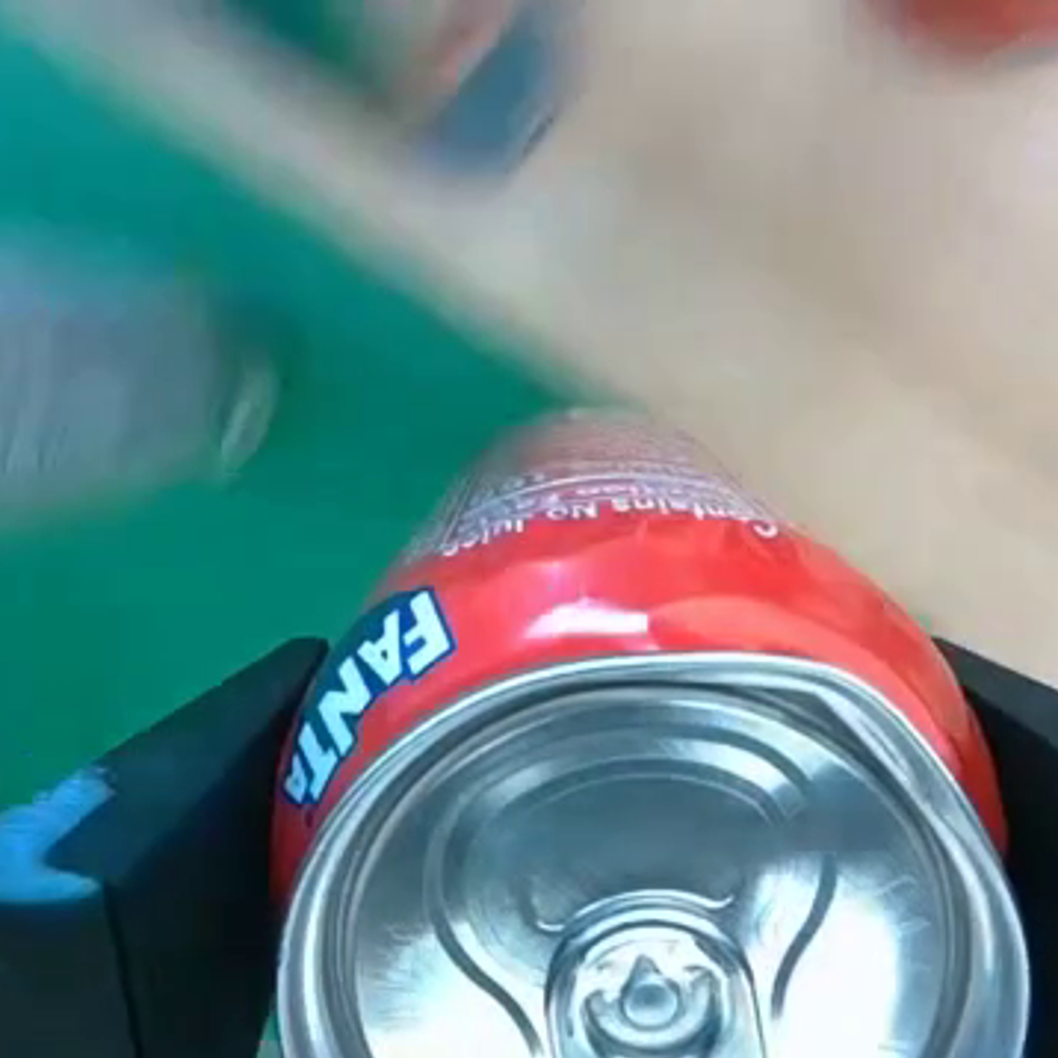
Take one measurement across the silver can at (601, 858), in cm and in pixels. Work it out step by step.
True size ~ 5.6 cm
Opposite edges: (308, 858), (997, 858)
Size in the image = 997 - 308 = 689 px
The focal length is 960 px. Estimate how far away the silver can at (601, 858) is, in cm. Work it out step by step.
Depth = focal length * true size / size in the image = 960 * 5.6 / 689 = 7.8 cm
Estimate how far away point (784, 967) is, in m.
0.083
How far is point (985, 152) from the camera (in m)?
0.207
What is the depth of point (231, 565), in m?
0.296
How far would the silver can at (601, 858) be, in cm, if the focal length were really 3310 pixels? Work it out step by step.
Depth = focal length * true size / size in the image = 3310 * 5.6 / 689 = 26.9 cm
